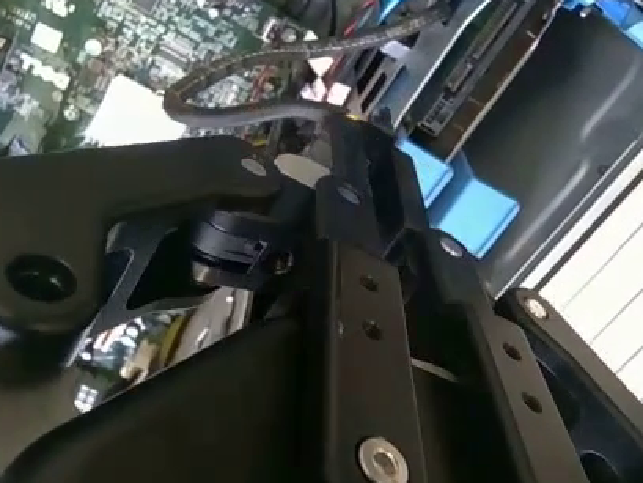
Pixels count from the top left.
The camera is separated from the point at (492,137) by 0.290m.
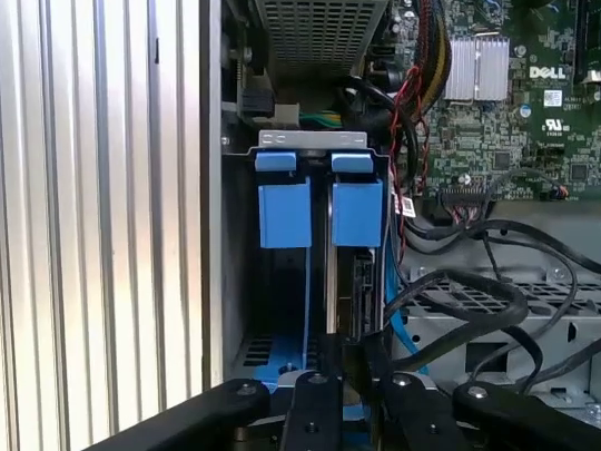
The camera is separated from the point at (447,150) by 0.310m.
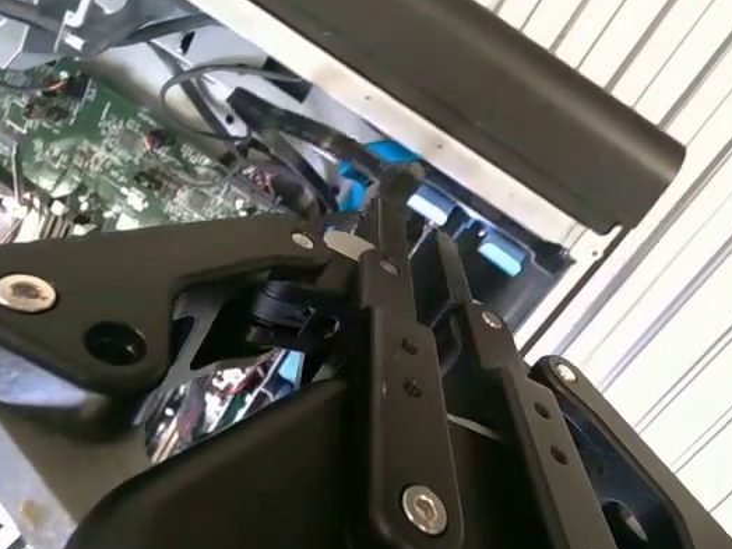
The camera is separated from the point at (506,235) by 0.195m.
